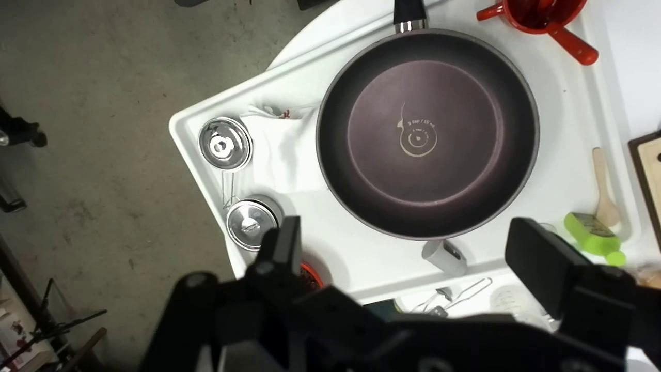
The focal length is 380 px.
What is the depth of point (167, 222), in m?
1.78
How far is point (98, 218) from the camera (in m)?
1.87
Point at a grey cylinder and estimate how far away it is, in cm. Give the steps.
Pixel: (445, 256)
Edge pixels: (439, 268), (453, 245)
Apparent size = √((453 - 439)² + (268 - 245)²) = 27 px
Real size ≈ 4.7 cm
Distance = focal length × real size / apparent size = 380 × 4.7 / 27 = 66.1 cm
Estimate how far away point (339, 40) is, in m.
0.55
